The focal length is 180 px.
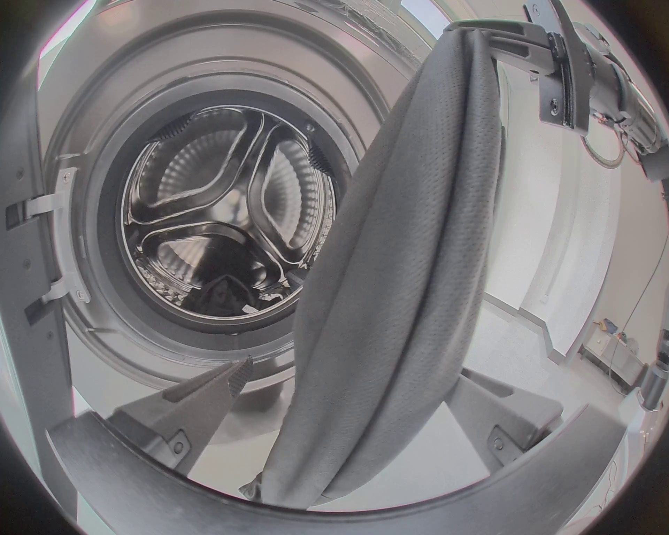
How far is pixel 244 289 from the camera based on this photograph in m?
0.34

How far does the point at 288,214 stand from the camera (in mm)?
475

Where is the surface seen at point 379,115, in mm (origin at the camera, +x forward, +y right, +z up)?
(172, 53, 181)

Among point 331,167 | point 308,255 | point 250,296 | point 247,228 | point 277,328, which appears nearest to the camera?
point 331,167

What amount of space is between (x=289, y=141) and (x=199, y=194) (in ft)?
0.83

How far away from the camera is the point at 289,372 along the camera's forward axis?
26.9cm

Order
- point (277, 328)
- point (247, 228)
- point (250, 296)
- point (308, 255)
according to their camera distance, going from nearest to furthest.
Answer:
point (277, 328) < point (250, 296) < point (247, 228) < point (308, 255)

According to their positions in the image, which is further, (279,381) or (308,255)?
(308,255)

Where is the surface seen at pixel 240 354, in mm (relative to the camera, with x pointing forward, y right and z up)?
(211, -126, -118)

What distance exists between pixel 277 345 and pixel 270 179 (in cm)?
37.5

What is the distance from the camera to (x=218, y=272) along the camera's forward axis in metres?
0.42

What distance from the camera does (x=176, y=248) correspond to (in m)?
0.35

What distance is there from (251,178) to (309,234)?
0.23 m

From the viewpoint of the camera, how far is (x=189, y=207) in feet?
1.06

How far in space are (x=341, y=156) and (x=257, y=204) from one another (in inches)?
11.89

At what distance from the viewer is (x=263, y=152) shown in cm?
36.5

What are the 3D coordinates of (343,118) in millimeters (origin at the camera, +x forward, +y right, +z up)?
(160, 9, 159)

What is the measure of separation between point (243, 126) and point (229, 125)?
3.4 cm

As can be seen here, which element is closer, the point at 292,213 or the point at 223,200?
the point at 223,200

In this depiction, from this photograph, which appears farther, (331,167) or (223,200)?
(223,200)

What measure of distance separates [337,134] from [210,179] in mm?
321

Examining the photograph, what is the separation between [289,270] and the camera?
524 mm

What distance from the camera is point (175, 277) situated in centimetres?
35.7
